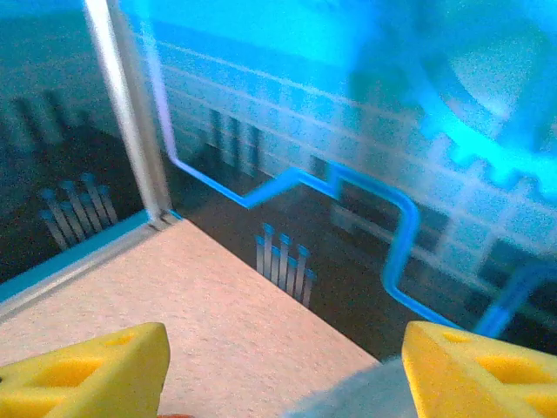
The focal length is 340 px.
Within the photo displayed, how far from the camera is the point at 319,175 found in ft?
1.42

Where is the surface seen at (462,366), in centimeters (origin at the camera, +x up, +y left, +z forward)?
(-3.0, -3.6, 6.6)

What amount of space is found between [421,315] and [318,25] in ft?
1.16

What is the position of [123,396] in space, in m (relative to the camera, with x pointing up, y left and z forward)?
(-0.037, 0.032, 0.068)

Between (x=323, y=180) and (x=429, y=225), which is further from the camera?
(x=323, y=180)

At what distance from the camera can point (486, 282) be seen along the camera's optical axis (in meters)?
0.34

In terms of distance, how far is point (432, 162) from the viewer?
32.4 centimetres

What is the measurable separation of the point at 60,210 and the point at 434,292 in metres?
0.66

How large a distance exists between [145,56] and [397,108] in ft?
1.48

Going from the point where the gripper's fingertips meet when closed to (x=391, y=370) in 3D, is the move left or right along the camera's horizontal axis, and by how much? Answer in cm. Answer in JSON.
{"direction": "right", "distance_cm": 7.3}

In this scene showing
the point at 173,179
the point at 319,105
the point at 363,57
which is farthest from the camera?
the point at 173,179

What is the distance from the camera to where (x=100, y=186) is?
69.3 centimetres

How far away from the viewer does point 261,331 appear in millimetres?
556

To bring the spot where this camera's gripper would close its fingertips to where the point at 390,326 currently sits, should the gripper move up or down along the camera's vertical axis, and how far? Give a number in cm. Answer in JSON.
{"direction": "down", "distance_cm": 12.2}

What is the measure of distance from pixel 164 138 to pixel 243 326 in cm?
38.7

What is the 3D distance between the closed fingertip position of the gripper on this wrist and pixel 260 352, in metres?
0.47

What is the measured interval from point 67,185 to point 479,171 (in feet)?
2.21

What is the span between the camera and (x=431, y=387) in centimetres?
7.8

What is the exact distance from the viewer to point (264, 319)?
57.4cm

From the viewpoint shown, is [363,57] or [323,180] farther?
[323,180]

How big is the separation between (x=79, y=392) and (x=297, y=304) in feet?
1.84

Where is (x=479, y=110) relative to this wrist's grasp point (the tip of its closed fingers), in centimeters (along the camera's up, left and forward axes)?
(11.8, -16.2, 18.4)

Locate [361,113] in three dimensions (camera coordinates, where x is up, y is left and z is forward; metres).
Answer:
(0.102, -0.084, 0.351)

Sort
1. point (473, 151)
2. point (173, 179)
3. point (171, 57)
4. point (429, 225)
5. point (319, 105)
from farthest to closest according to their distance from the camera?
point (173, 179) > point (171, 57) > point (319, 105) > point (429, 225) > point (473, 151)

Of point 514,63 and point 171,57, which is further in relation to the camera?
point 171,57

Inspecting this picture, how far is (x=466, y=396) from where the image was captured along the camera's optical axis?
0.211 ft

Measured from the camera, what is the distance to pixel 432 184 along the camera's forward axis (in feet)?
1.10
